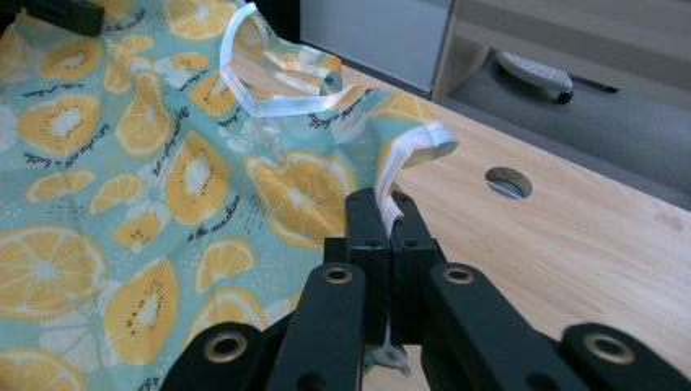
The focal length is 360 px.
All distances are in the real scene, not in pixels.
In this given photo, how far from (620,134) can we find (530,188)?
1.483m

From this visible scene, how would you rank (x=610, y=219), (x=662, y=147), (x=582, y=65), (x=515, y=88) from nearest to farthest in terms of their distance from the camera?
(x=610, y=219), (x=582, y=65), (x=662, y=147), (x=515, y=88)

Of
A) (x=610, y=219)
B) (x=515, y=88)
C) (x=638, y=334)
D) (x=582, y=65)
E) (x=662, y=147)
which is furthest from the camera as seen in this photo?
(x=515, y=88)

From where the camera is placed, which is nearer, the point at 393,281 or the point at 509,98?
the point at 393,281

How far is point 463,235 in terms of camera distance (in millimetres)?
324

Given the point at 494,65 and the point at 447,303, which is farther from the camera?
the point at 494,65

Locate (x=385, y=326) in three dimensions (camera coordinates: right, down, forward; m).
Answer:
(0.009, 0.030, 0.082)

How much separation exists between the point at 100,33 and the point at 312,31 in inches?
61.16

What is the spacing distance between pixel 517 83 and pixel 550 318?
1.741 meters

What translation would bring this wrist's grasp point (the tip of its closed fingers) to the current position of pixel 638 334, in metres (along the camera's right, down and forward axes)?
(0.212, 0.099, 0.153)

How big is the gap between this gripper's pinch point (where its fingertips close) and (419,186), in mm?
263

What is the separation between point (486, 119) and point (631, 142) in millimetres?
586

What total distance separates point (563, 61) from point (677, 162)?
0.666 meters

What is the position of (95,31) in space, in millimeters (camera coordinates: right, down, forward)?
(-183, -120, 258)

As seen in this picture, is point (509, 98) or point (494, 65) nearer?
point (509, 98)

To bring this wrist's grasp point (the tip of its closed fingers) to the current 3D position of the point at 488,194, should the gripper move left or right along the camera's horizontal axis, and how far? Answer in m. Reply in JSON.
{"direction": "right", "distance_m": 0.138}

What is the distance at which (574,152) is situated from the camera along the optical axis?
54.08 inches

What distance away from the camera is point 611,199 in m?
0.368

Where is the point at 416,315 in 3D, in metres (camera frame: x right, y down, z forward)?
(0.016, 0.027, 0.080)

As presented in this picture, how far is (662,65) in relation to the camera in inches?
40.91

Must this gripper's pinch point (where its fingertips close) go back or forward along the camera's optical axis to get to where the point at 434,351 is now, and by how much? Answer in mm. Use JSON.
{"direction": "back", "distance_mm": 42}

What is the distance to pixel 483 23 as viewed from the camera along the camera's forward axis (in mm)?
1263

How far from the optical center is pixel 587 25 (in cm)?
109.2

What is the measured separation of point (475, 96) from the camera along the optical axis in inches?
64.11

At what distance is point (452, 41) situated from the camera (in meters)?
1.360

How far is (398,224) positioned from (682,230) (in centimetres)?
40.4

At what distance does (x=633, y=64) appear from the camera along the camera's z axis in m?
1.077
